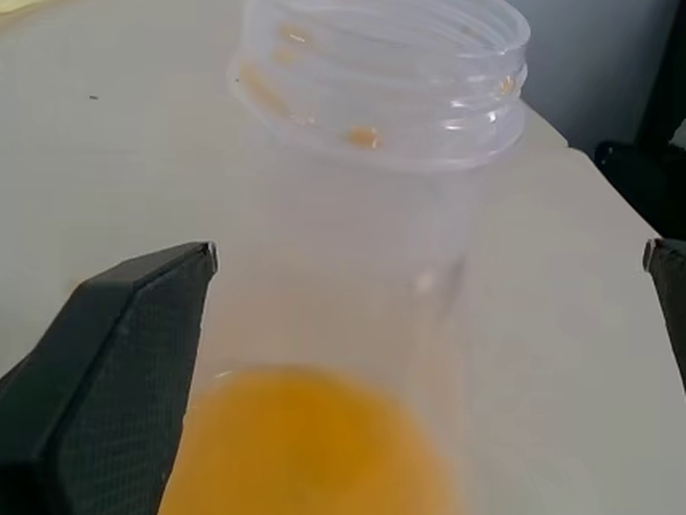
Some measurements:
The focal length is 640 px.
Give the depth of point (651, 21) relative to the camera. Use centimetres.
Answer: Roughly 85.3 centimetres.
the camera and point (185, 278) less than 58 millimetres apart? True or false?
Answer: false
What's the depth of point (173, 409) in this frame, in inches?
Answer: Somewhere near 3.3 inches.
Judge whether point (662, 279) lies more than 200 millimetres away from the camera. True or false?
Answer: false
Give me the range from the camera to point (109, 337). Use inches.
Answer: About 2.7 inches.
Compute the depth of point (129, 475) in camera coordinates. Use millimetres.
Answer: 71 millimetres, roughly.
